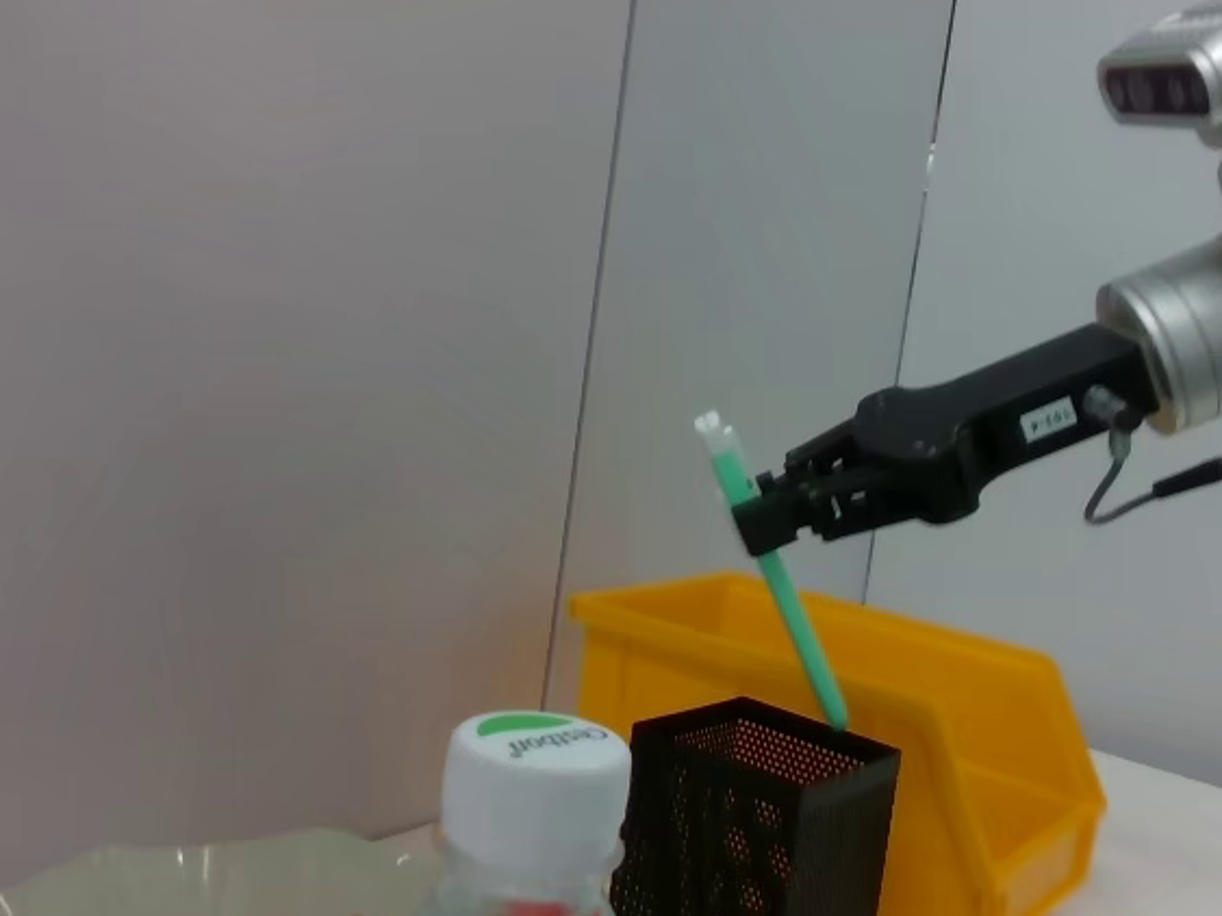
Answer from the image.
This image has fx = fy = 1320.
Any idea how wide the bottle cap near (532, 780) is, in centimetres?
3.1 cm
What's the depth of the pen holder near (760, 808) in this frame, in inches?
17.0 in
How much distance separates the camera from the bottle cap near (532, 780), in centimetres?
21.6 cm
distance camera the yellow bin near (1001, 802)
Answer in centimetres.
62.0 cm
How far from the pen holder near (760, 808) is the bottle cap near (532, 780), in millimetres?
233 mm
